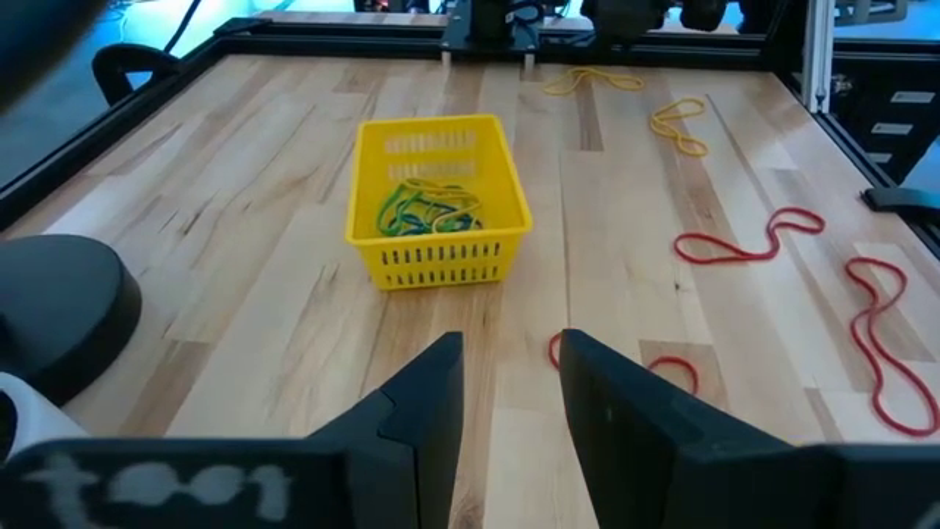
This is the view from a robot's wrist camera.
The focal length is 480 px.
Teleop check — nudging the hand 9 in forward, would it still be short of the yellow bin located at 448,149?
Yep
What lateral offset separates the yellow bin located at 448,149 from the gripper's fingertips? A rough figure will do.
I'd say 3 cm left.
